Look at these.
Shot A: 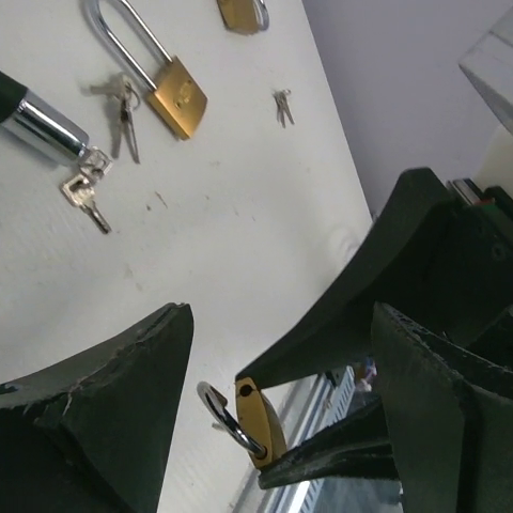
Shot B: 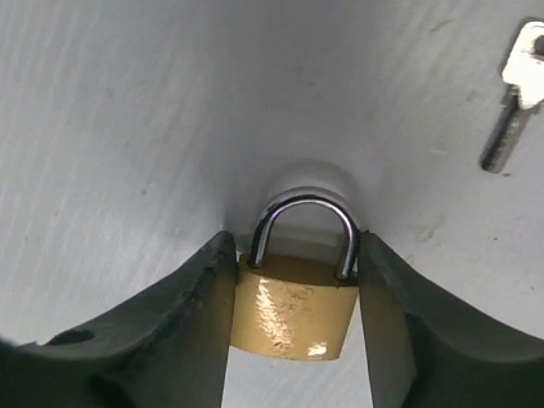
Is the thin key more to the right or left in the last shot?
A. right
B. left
A. right
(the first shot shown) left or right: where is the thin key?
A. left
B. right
A. left
